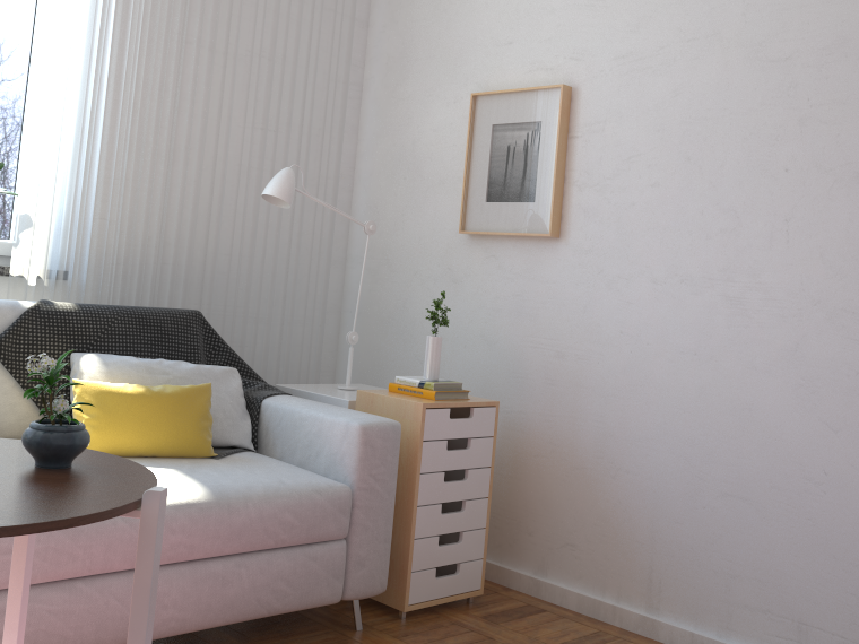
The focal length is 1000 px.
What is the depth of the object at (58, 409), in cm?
148.6
